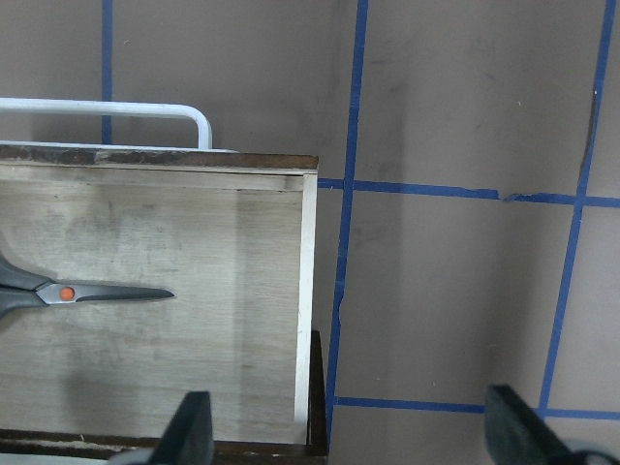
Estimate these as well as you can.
Does the end effector need a leftward or rightward shift to align with the scissors located at x=24, y=290?
left
By how much should the gripper move forward to bring its tips level with the scissors located at x=24, y=290? Give it in inches. Just the number.
7.4
